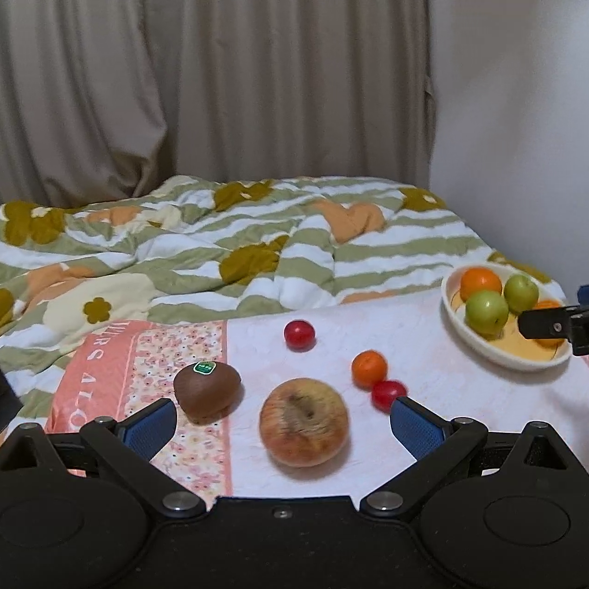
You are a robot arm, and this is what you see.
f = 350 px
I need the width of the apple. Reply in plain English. Measured across, the apple comes to 69mm.
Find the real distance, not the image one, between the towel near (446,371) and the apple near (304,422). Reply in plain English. Taking depth into account, the towel and the apple are 189mm apart.
